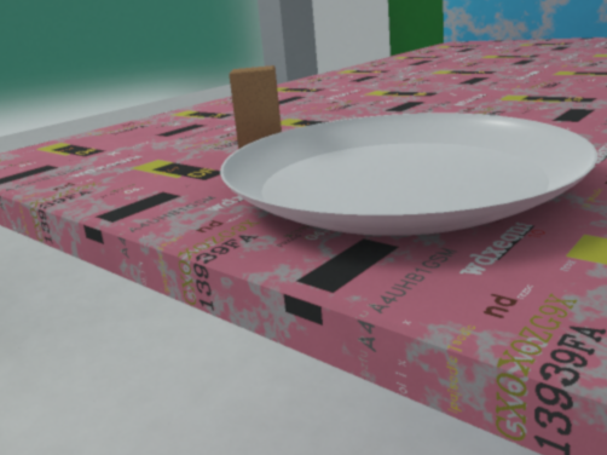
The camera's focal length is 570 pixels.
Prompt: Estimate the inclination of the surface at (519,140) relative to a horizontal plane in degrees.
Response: 35

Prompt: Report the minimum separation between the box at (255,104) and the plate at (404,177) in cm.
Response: 0.8

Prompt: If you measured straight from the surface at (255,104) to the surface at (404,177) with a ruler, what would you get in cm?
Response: 13.1

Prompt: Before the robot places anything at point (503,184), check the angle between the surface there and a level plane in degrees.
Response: 0

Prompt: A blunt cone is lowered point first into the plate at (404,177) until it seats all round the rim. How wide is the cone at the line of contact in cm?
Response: 20.7

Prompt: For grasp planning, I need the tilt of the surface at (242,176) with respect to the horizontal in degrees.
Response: 37

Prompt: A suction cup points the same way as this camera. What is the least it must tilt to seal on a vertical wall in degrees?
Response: 22

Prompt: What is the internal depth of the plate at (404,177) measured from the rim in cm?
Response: 1.7

